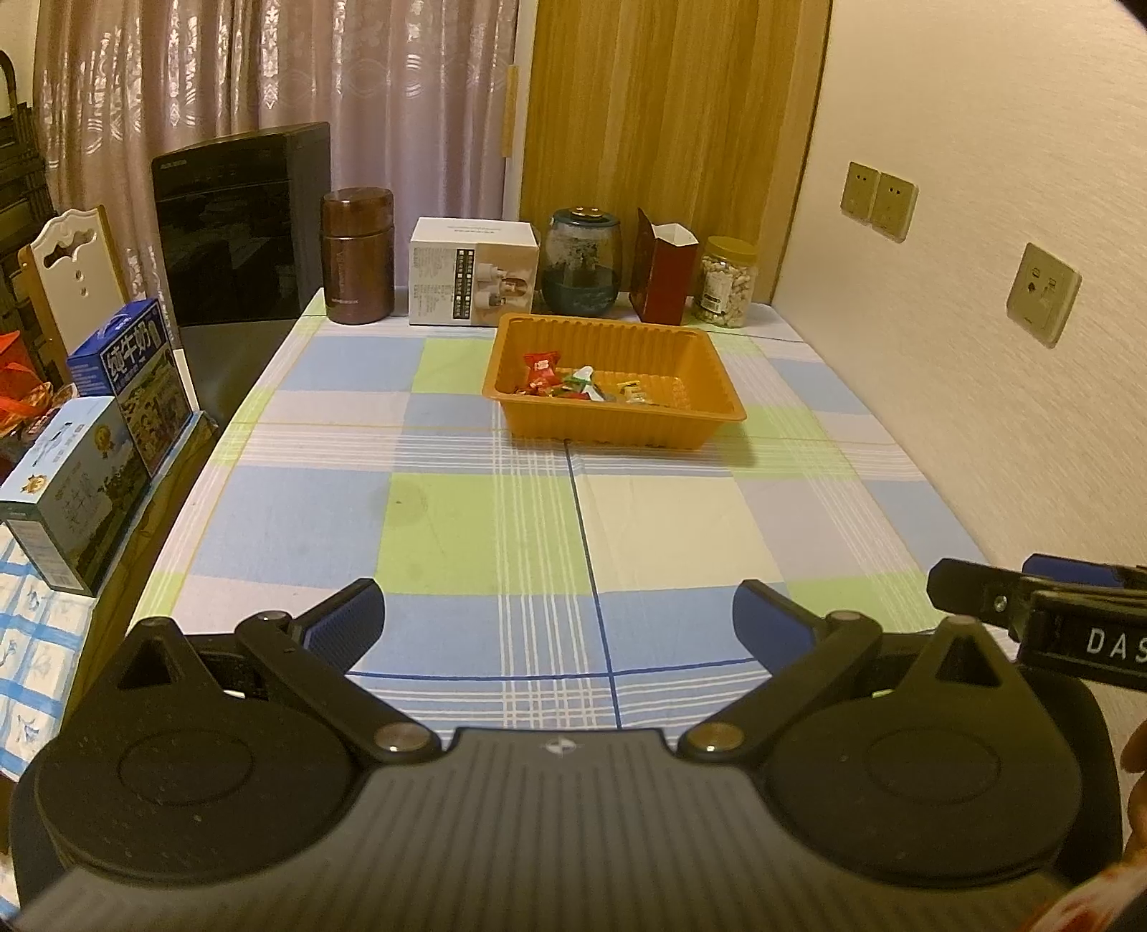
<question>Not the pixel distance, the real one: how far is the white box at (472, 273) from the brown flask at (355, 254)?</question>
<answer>6.8in</answer>
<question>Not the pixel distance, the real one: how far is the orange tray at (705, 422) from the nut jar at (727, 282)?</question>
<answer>15.6in</answer>
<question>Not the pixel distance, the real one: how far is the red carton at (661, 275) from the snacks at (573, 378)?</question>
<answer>11.0in</answer>
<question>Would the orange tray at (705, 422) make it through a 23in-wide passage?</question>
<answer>yes</answer>
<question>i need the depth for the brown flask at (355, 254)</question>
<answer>27.3in</answer>
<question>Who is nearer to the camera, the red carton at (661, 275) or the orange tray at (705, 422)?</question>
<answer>the orange tray</answer>
